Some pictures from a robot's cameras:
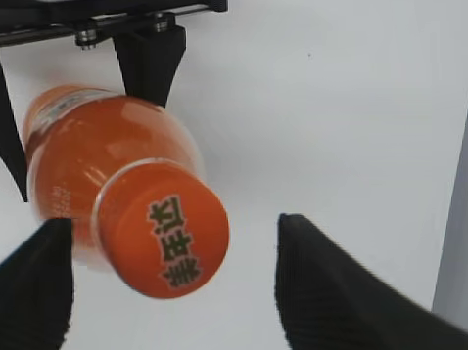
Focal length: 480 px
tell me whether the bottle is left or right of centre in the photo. Left
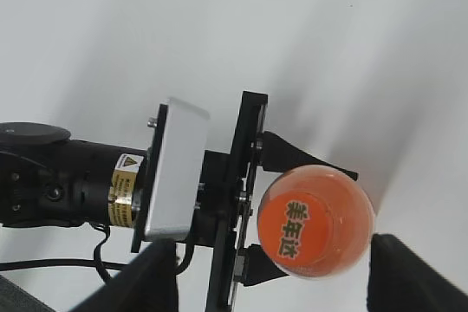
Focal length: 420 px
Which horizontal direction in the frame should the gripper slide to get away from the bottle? Left
